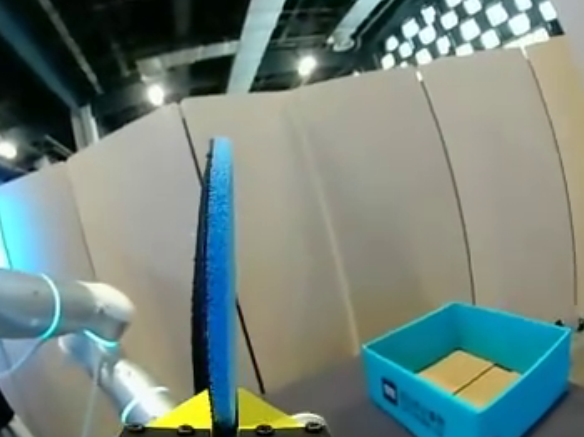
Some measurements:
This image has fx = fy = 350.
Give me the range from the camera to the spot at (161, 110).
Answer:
It's roughly 160.6 cm from the lens.
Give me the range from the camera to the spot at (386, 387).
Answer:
It's roughly 64.8 cm from the lens.
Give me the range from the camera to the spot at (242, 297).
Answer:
It's roughly 167.3 cm from the lens.
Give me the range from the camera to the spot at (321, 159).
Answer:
It's roughly 194.0 cm from the lens.
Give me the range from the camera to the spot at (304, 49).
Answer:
It's roughly 633.2 cm from the lens.
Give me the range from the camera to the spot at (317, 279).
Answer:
It's roughly 188.8 cm from the lens.
